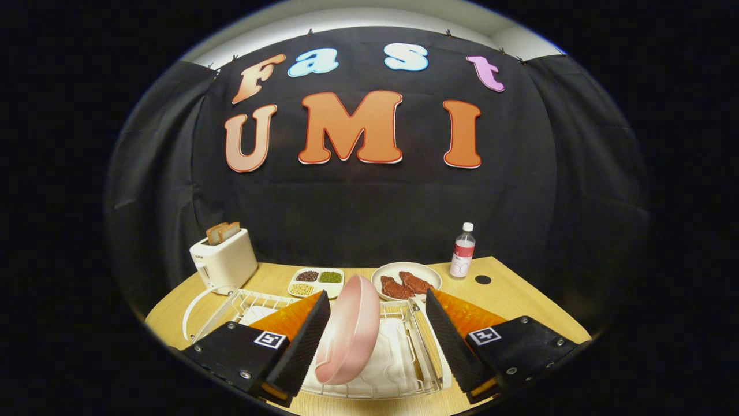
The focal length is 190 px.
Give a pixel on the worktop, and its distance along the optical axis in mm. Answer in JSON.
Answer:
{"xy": [508, 294], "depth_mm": 380}

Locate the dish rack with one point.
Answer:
(424, 370)

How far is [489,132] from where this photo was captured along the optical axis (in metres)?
0.55

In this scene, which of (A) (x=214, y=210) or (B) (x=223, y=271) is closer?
(B) (x=223, y=271)

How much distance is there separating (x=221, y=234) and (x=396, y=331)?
19.77 inches

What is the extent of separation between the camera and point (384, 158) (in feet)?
1.91

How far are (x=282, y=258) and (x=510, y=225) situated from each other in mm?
952

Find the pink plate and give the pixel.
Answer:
(349, 329)

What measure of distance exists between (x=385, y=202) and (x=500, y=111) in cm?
65.8

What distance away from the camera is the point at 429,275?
51.8 centimetres

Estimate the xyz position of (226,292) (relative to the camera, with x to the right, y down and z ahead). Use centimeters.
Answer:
(-39.1, 23.1, 34.0)

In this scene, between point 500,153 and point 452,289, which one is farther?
point 500,153

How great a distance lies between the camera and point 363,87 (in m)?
0.51

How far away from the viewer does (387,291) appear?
45.2 cm

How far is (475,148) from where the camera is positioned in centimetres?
57.3

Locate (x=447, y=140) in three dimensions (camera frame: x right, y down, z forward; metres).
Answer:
(0.251, -0.294, 0.567)

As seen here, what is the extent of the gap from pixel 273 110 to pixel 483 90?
0.83 meters

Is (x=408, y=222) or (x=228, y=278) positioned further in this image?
(x=408, y=222)

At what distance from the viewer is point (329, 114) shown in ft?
1.76

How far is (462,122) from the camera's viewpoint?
1.793ft
